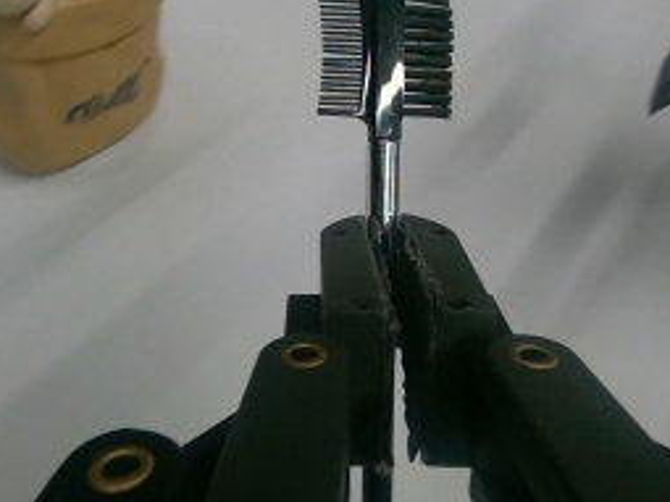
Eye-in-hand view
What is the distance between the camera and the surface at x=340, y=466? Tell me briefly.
The surface at x=340, y=466 sits 0.056 m from the camera.
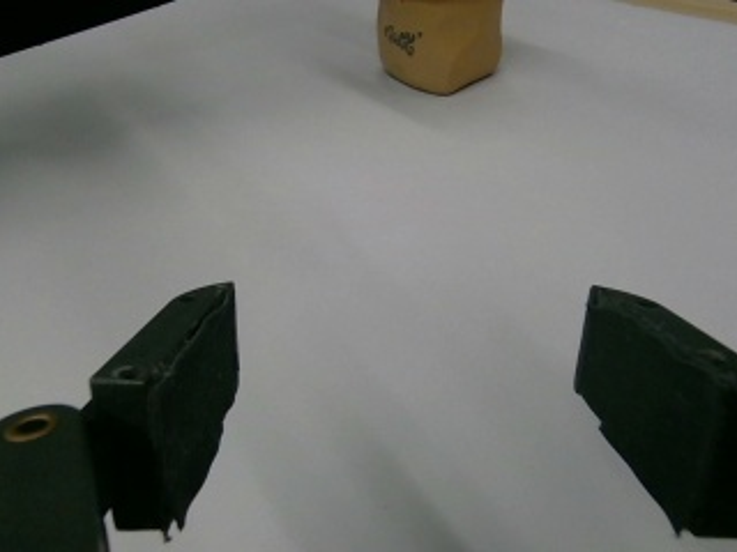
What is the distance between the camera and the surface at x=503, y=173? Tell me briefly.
The surface at x=503, y=173 sits 0.262 m from the camera.
